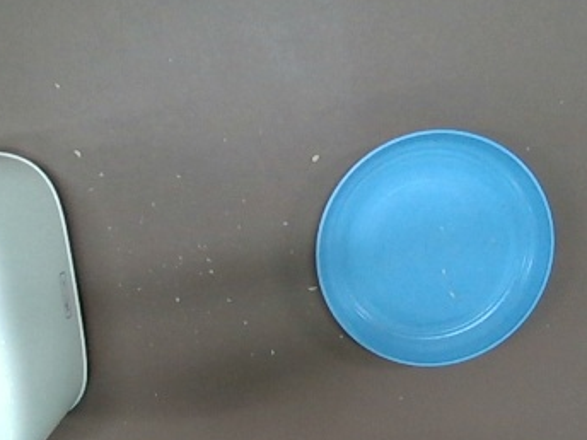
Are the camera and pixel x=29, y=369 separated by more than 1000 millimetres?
no
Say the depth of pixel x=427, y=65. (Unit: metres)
0.554 metres
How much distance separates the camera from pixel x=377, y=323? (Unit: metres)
0.571 metres
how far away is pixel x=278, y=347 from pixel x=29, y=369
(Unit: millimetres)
219 millimetres
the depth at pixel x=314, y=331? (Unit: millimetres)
580 millimetres
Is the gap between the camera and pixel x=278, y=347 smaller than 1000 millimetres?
yes
